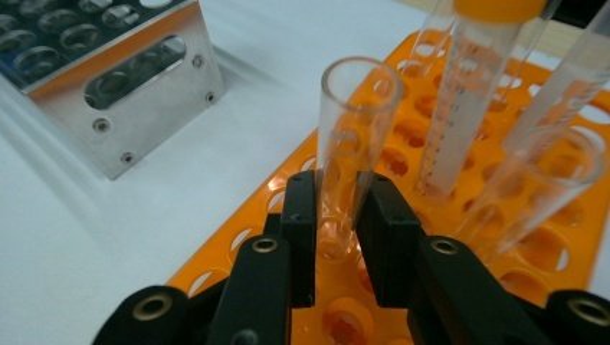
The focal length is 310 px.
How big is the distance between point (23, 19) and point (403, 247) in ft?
0.74

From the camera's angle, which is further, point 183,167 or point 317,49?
point 317,49

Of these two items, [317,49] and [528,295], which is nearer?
[528,295]

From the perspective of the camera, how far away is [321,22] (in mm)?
290

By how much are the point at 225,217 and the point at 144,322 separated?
13.3 centimetres

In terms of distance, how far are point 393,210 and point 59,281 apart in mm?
185

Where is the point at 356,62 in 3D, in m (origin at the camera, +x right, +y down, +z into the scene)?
(0.010, -0.022, 0.063)

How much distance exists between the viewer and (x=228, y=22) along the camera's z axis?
0.29 m

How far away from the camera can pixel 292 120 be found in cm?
22.4

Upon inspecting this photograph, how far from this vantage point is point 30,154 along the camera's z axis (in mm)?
215

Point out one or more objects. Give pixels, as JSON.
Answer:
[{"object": "orange rack", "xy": [279, 190]}, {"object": "uncapped clear tube", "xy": [348, 137]}, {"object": "orange cap", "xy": [498, 9]}]

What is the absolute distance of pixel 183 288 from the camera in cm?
10.0

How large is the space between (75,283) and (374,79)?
18.6 centimetres

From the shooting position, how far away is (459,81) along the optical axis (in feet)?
0.30

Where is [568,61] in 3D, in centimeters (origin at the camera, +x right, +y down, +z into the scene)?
(9.6, -4.0, 11.2)

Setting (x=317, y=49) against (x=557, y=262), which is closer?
(x=557, y=262)

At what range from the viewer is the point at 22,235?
0.597ft

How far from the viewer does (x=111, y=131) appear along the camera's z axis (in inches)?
7.16
